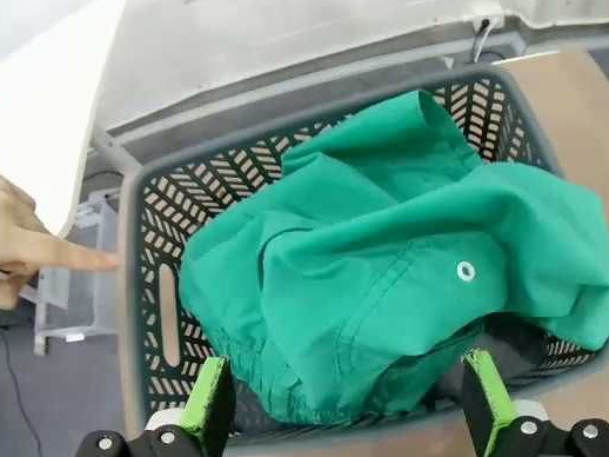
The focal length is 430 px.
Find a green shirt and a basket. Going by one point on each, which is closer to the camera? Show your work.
Green shirt: at (402, 270), depth ~ 20.9 cm
Basket: at (144, 293), depth ~ 29.1 cm
Compare the depths: 20.9 < 29.1
Closer: green shirt
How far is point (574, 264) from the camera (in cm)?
18.6
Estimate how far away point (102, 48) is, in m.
0.64
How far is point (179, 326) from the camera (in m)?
0.33
